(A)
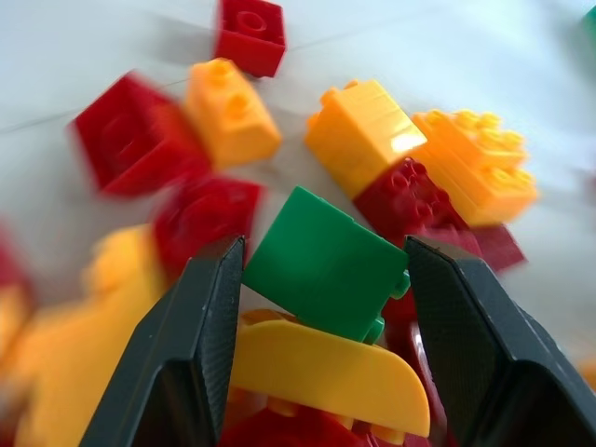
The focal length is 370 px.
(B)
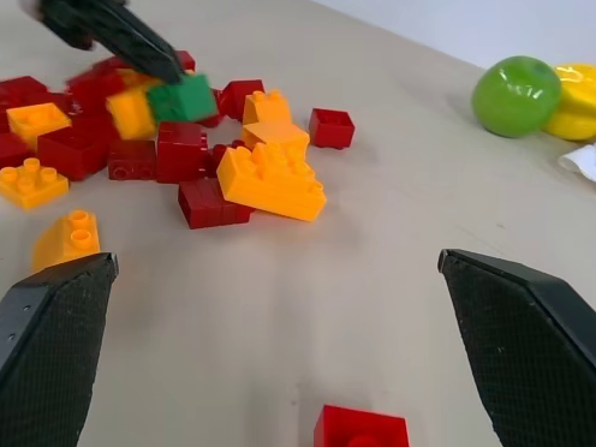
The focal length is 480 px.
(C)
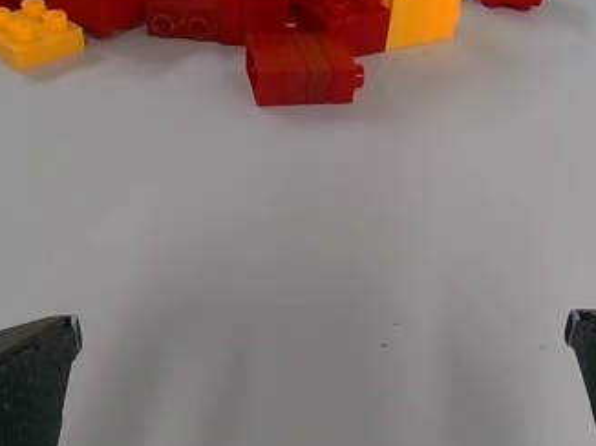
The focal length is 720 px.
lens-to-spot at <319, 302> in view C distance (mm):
197
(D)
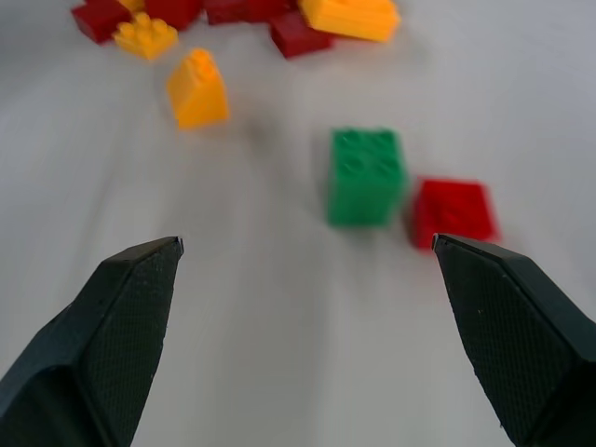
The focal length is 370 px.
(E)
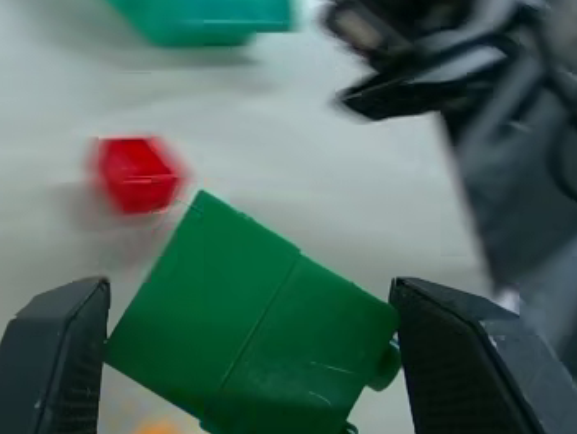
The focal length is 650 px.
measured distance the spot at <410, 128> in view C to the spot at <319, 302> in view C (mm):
102
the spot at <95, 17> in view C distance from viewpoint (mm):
296
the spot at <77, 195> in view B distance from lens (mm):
282
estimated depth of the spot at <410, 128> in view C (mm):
274
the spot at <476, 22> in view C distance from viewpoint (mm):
352
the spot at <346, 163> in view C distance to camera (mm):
253
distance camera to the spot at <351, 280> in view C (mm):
204
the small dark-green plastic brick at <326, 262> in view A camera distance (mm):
101
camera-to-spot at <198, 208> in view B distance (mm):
270
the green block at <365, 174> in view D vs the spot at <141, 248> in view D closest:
spot at <141, 248> in view D
